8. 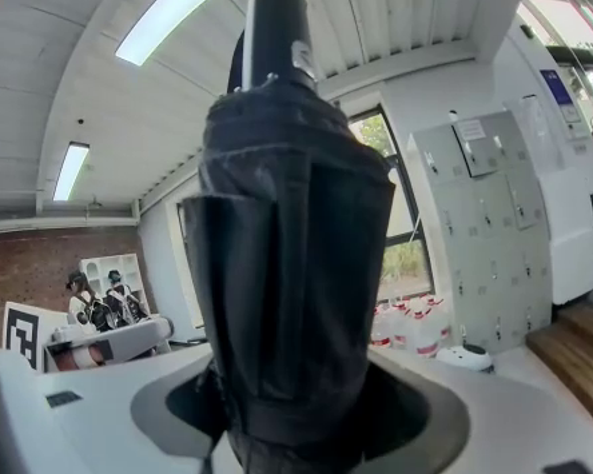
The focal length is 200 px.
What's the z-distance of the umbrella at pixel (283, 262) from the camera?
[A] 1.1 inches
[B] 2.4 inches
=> [B] 2.4 inches
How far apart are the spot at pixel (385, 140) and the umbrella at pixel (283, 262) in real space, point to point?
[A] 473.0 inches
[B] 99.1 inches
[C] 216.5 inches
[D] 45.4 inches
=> [B] 99.1 inches
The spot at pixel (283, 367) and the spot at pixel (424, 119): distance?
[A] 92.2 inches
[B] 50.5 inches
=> [A] 92.2 inches
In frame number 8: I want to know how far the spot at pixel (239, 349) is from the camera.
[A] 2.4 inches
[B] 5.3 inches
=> [A] 2.4 inches
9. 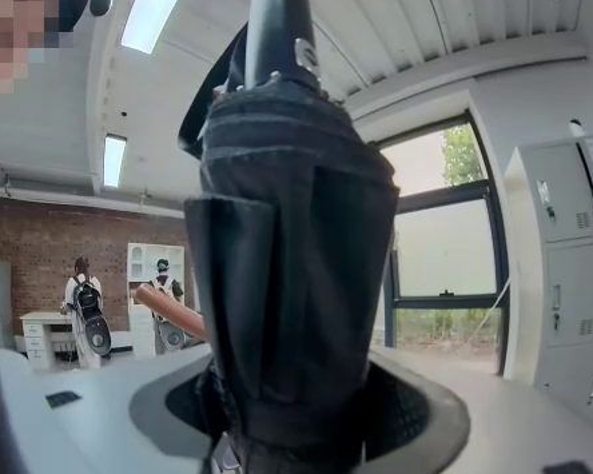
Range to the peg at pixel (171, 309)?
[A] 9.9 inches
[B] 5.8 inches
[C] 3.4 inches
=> [B] 5.8 inches
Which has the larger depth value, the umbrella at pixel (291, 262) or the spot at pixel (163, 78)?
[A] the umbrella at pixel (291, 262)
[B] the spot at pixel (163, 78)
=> [B] the spot at pixel (163, 78)
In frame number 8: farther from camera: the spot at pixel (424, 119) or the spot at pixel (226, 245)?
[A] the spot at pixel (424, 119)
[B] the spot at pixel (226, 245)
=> [A] the spot at pixel (424, 119)
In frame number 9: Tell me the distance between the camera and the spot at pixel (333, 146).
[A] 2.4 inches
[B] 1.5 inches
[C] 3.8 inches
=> [A] 2.4 inches
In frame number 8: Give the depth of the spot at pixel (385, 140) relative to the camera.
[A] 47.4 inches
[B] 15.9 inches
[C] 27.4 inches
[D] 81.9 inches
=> [D] 81.9 inches
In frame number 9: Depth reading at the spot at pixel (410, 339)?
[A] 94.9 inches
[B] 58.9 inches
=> [B] 58.9 inches
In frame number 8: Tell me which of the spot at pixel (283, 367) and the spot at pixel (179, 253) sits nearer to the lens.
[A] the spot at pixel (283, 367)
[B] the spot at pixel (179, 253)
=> [A] the spot at pixel (283, 367)
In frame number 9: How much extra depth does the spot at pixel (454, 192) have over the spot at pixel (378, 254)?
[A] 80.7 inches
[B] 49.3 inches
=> [B] 49.3 inches
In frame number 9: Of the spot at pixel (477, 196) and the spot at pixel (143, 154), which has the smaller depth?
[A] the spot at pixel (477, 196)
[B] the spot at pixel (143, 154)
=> [A] the spot at pixel (477, 196)
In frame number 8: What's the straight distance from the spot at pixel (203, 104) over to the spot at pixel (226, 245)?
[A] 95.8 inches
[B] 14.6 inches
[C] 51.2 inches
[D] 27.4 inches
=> [A] 95.8 inches
